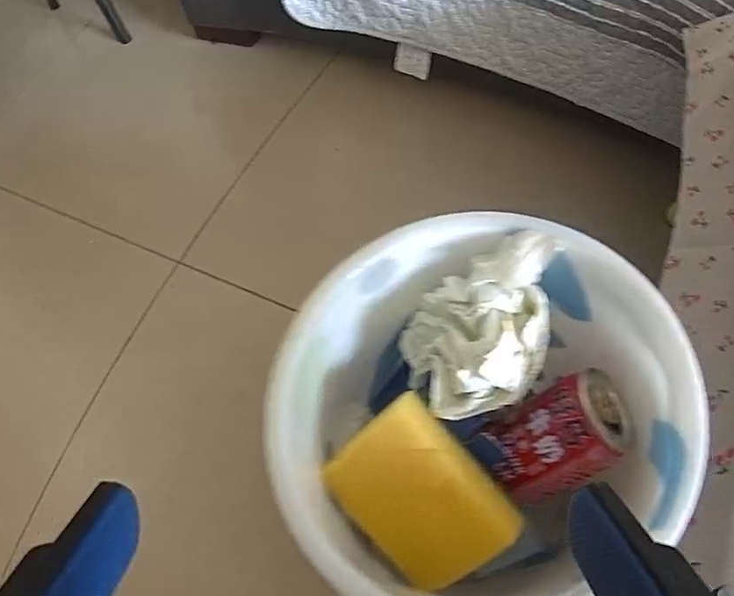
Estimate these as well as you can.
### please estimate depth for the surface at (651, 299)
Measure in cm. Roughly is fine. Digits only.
22

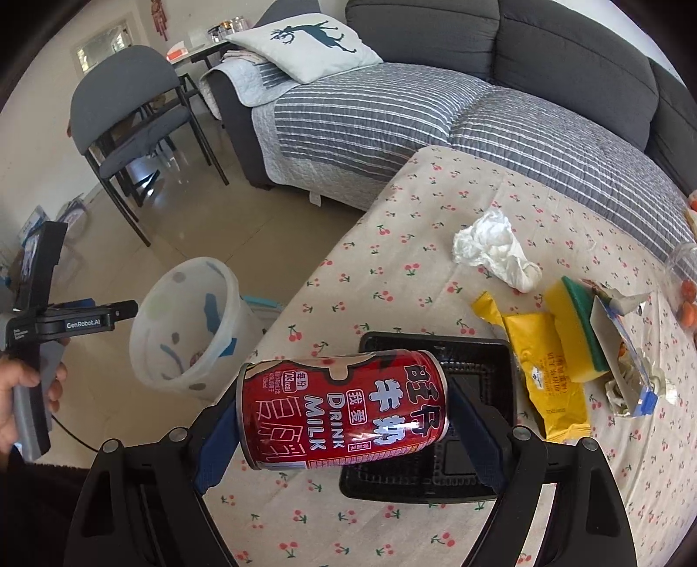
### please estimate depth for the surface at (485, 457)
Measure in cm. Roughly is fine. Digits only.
7

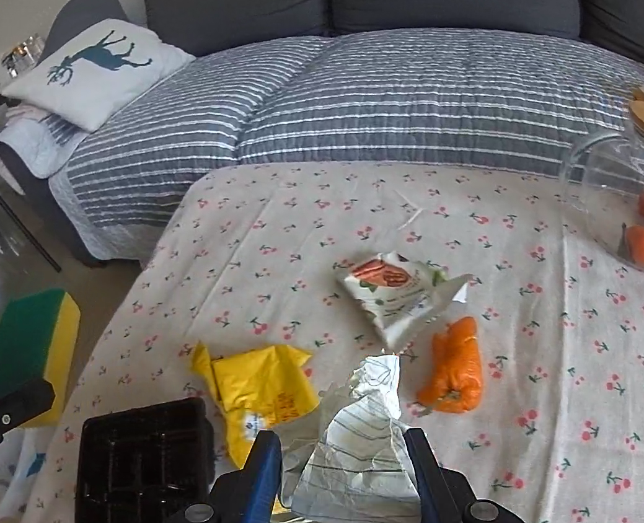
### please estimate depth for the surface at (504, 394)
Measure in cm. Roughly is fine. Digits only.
22

